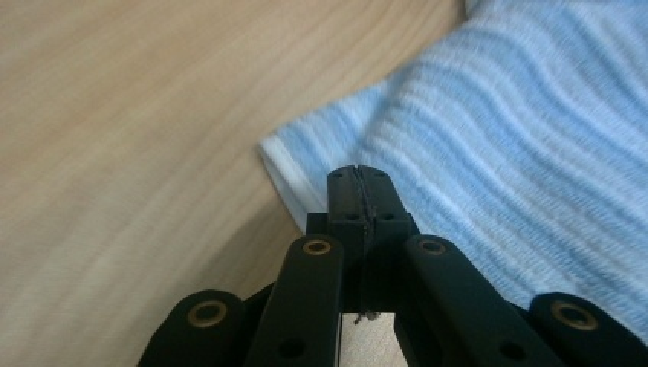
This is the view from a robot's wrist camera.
How far apart, point to point, are the surface at [197, 142] and the surface at [590, 168], in centimetres? Roughly is fine. Tell me briefly. Answer: Best guess: 18 centimetres.
The surface at [465, 184] or the surface at [25, 240]: which one is nearer the camera? Answer in a sentence. Answer: That's the surface at [25, 240].
Is the camera more than 30 centimetres away from the surface at [590, 168]? (yes/no) Answer: no
